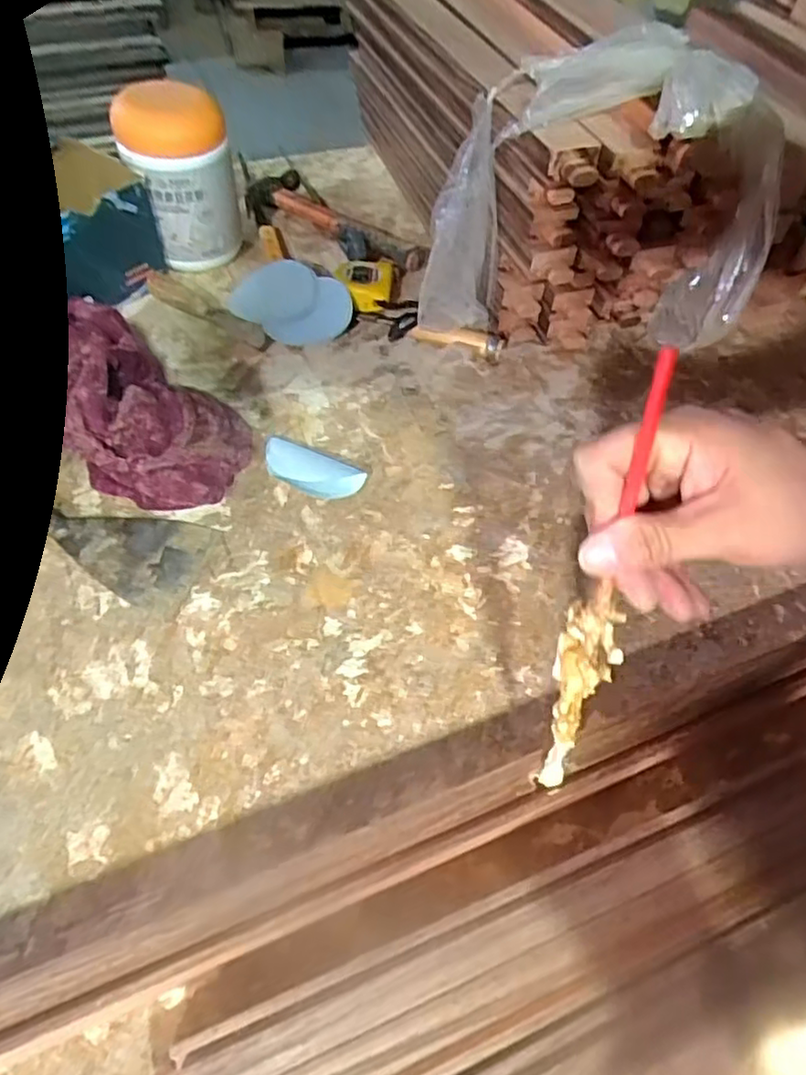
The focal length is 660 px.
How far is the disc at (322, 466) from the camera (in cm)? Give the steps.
Edge pixels: (265, 448), (363, 487)
Actual size parallel to the image plane ≈ 9.2 cm
Apparent size = √((363 - 265)² + (487 - 448)²) = 105 px
Distance = focal length × actual size / apparent size = 660 × 9.2 / 105 = 57.8 cm
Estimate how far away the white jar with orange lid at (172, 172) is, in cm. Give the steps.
Edge pixels: (153, 79), (205, 271)
Actual size parallel to the image plane ≈ 21.1 cm
Apparent size = √((205 - 153)² + (271 - 79)²) = 199 px
Distance = focal length × actual size / apparent size = 660 × 21.1 / 199 = 70.0 cm
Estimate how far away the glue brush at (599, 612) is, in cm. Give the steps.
Edge pixels: (673, 348), (550, 790)
Actual size parallel to the image plane ≈ 23.2 cm
Apparent size = √((673 - 550)² + (790 - 348)²) = 459 px
Distance = focal length × actual size / apparent size = 660 × 23.2 / 459 = 33.4 cm
